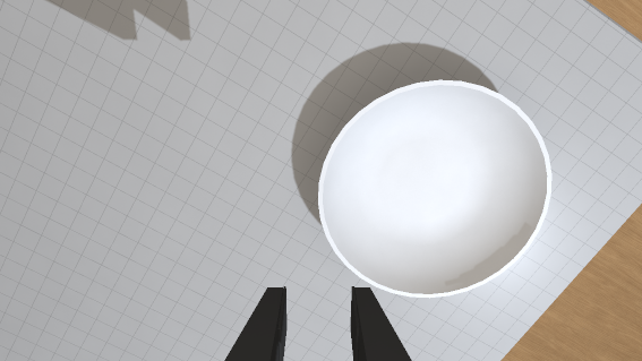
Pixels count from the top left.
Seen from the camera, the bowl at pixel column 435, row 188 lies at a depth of 31cm.
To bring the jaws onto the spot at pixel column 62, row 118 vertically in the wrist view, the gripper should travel 3cm up.
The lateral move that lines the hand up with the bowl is 8cm right.
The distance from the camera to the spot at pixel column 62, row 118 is 29cm.
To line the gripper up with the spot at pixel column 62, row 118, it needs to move 18cm left.
